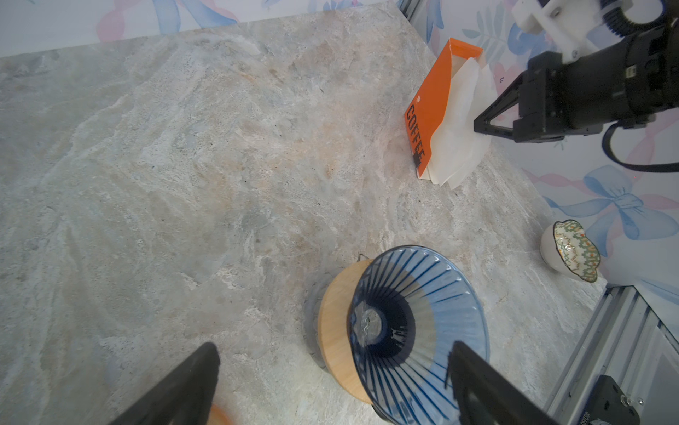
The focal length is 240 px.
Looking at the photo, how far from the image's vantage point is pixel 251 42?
1.280 ft

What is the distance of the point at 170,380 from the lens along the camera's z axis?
0.238 ft

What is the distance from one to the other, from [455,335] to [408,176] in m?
0.268

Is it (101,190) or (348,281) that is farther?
(101,190)

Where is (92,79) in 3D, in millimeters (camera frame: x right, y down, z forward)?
(-302, -159, 296)

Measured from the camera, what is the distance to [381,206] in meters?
0.359

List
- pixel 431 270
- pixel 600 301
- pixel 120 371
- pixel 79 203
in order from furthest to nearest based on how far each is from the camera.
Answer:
pixel 600 301 > pixel 79 203 > pixel 120 371 > pixel 431 270

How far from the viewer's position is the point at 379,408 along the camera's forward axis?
0.122 meters

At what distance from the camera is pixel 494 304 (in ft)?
1.185

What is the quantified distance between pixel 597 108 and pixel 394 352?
9.87 inches

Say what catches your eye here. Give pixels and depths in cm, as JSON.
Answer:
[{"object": "wooden collar", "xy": [332, 331], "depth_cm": 17.8}, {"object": "small patterned cup", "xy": [571, 248], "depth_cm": 42.9}, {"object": "blue ribbed dripper", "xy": [415, 331], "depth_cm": 19.2}, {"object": "orange filter box", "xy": [428, 110], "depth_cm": 36.7}]

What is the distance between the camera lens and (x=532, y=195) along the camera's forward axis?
0.468 meters

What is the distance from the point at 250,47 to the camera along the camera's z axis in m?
0.386

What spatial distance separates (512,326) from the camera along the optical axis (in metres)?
0.357

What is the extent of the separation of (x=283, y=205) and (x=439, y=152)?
0.238m

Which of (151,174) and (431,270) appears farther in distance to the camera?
(151,174)

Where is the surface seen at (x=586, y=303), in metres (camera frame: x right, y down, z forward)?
(0.442, 0.141, 0.416)

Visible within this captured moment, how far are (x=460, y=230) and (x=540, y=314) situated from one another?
0.575 ft
